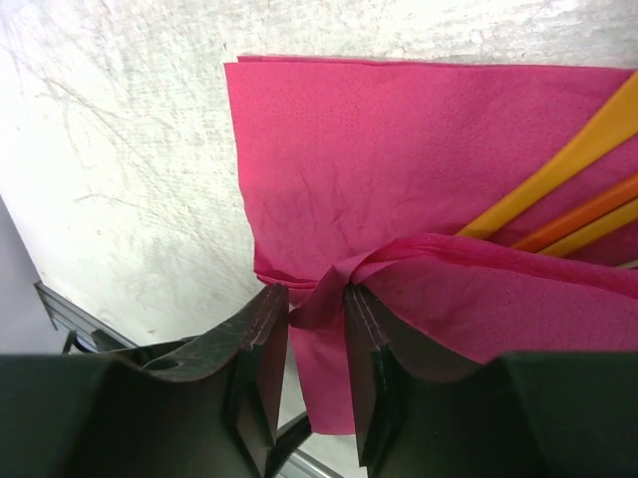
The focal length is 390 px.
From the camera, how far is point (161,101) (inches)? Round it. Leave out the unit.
9

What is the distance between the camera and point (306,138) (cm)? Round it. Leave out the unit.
16

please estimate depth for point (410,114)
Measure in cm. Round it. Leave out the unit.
13

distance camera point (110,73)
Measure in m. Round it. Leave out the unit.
0.24

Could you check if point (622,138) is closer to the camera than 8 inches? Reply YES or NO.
YES

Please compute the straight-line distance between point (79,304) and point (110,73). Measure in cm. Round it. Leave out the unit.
38

